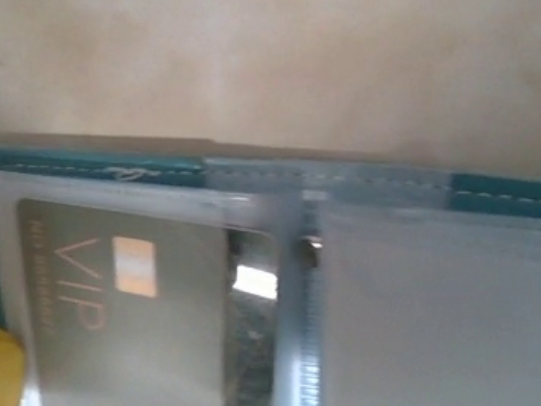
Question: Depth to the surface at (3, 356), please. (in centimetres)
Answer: approx. 11.5cm

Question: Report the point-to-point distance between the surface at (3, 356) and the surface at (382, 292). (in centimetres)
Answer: approx. 7.4cm

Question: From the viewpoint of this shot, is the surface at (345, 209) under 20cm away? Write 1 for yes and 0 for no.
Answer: 1

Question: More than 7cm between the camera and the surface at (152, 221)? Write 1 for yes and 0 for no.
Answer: 1

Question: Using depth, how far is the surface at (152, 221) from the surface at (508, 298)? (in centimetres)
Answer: approx. 6.5cm

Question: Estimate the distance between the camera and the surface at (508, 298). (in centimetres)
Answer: approx. 10.0cm

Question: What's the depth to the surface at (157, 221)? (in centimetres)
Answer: approx. 11.1cm

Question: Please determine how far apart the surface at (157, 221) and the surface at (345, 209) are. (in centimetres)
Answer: approx. 3.5cm

